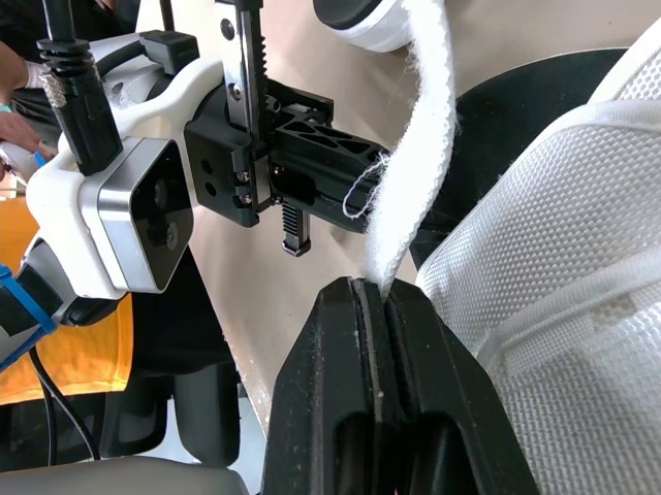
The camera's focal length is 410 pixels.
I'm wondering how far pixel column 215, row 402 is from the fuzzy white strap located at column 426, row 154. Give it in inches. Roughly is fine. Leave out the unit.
34
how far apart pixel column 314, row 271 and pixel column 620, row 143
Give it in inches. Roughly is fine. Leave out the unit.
6
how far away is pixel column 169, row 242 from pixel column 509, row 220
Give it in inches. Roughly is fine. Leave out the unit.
4
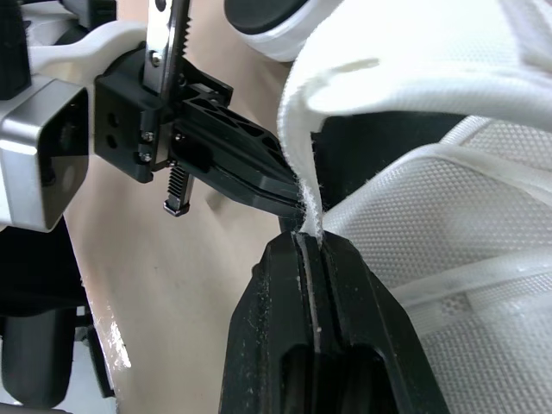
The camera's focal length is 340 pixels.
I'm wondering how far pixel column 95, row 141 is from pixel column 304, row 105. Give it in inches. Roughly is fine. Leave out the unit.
4
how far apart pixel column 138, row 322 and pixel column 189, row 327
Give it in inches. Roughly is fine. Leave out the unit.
2
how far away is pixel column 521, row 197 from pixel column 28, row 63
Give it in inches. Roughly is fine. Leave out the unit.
6
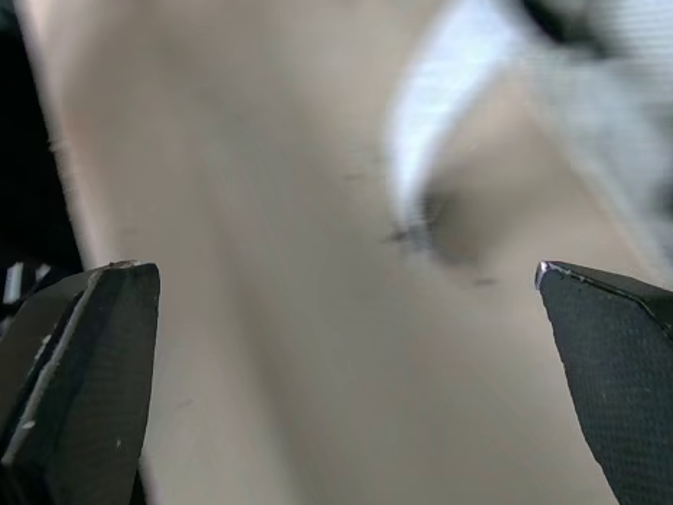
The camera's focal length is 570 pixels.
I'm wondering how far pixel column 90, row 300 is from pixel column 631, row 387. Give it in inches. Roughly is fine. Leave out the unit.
3
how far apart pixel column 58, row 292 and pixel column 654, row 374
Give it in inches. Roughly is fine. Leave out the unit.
3
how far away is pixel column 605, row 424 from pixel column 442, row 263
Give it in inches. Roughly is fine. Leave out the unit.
3
